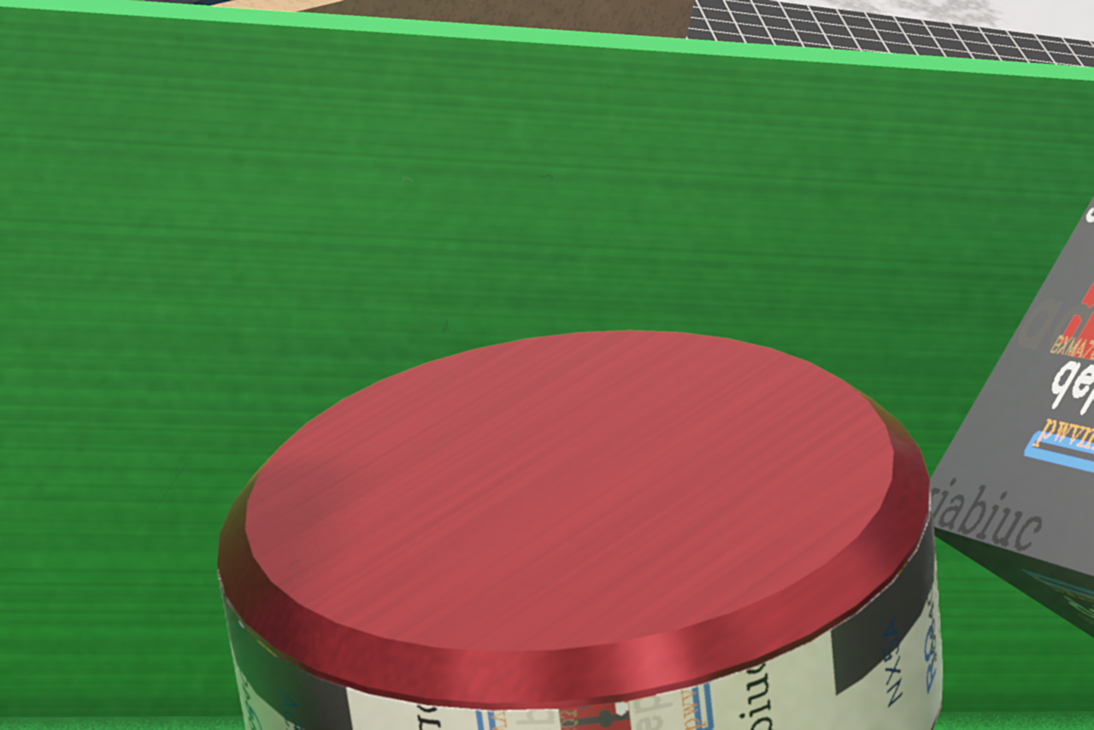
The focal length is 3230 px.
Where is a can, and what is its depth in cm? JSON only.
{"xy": [590, 549], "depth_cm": 36.6}
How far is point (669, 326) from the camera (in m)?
0.496
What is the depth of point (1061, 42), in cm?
87.7
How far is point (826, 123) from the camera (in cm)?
48.6
